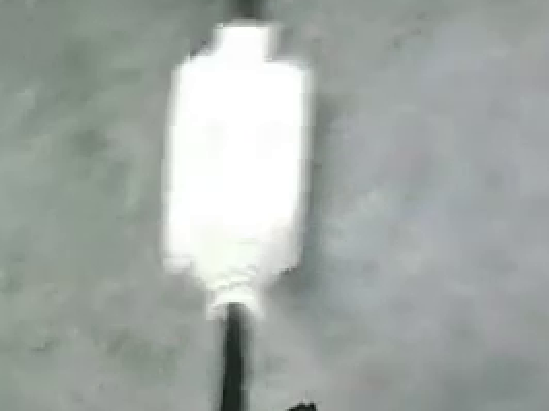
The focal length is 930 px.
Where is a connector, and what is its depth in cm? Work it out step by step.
Position in the image: (238, 114)
Endpoints: (228, 305), (244, 23)
Span in the image = √((244 - 228)² + (305 - 23)²) = 282 px
Actual span ≈ 6.8 cm
Distance = focal length · actual span / span in the image = 930 · 6.8 / 282 = 22.4 cm
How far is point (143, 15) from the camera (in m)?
0.216
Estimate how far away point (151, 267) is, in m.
0.239
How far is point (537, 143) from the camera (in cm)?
24.5
